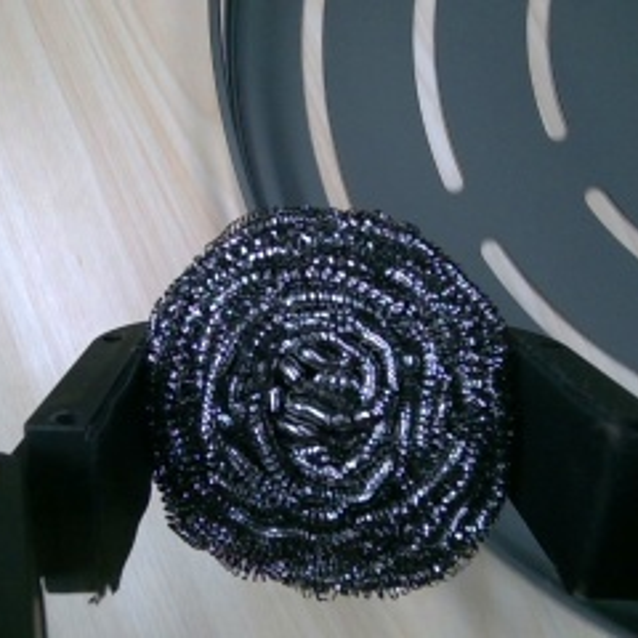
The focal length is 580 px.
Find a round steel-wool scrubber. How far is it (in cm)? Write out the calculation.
Position in the image: (325, 346)
Edges: (329, 211), (329, 594)
Size in pixels = 594 - 211 = 383 px
Actual size ≈ 5.6 cm
Depth = focal length × actual size / size in pixels = 580 × 5.6 / 383 = 8.5 cm
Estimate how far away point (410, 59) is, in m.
0.206
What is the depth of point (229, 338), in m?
0.083
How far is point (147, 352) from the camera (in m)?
0.088
